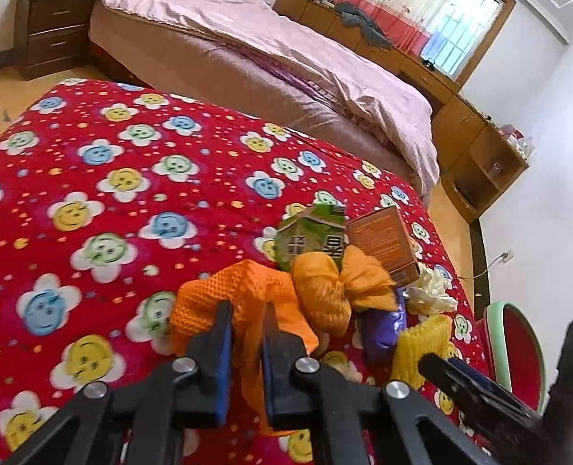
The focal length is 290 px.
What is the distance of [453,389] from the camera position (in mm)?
153

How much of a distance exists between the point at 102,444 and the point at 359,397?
6.9 cm

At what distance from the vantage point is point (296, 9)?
2.754m

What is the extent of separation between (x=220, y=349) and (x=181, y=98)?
33.8 centimetres

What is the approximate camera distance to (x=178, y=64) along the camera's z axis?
0.988 meters

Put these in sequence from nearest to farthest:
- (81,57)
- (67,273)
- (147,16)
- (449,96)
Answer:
(67,273)
(147,16)
(81,57)
(449,96)

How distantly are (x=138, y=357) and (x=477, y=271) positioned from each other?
216.4cm

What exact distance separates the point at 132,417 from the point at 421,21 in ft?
12.457

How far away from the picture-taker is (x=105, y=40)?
1.064 meters

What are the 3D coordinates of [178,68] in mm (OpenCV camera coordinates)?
(-420, -676, 996)

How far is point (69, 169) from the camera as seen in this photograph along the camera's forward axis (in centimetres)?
18.7

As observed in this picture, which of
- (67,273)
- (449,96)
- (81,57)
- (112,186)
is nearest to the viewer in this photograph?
(67,273)

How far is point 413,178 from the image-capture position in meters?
0.854

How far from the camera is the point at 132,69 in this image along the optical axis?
109.9 cm

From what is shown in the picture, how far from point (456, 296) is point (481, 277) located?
5.766ft

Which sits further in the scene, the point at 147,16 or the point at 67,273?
the point at 147,16

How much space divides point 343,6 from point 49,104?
3593mm

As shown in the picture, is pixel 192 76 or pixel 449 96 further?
pixel 449 96

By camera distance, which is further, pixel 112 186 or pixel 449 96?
pixel 449 96

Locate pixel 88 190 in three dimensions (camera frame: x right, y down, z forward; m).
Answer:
(-0.152, -0.034, 0.186)

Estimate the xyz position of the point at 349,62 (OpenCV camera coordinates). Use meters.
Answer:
(0.409, -1.013, 1.513)

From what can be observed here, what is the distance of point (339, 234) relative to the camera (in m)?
0.221

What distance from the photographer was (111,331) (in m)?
0.138
